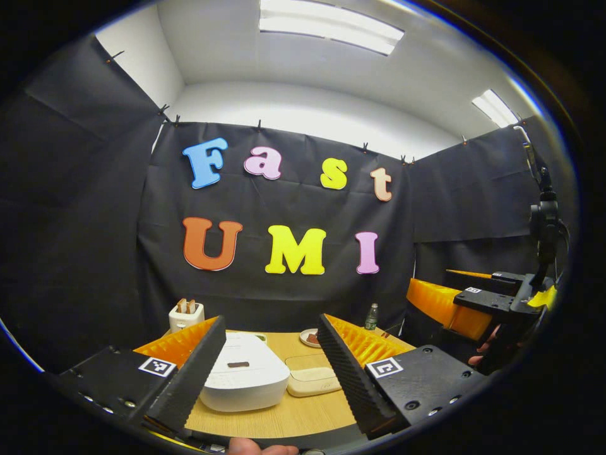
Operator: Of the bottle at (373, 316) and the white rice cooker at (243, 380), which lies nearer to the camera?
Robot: the white rice cooker
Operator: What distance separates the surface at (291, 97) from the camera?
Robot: 160.5 cm
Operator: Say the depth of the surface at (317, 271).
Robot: 105.4 cm
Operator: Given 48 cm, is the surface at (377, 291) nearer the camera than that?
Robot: nope
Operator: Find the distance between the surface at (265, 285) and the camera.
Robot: 96.2 cm
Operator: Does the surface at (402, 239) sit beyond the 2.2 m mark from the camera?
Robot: nope
